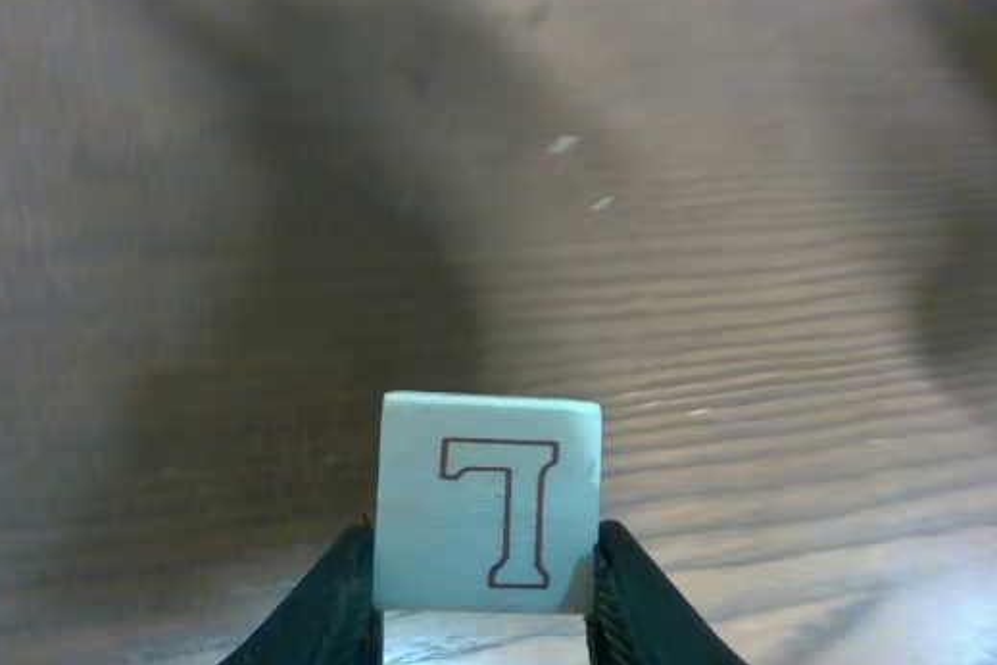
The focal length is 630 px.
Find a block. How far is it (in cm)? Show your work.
Location: (486, 458)
Opposite edges: (378, 499), (597, 509)
Span in the image = √((597 − 378)² + (509 − 499)²) = 219 px
True span ≈ 3.0 cm
Distance = focal length × true span ÷ span in the image = 630 × 3.0 ÷ 219 = 8.6 cm
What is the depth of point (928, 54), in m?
0.206
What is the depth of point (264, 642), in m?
0.060
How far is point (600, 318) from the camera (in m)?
0.156
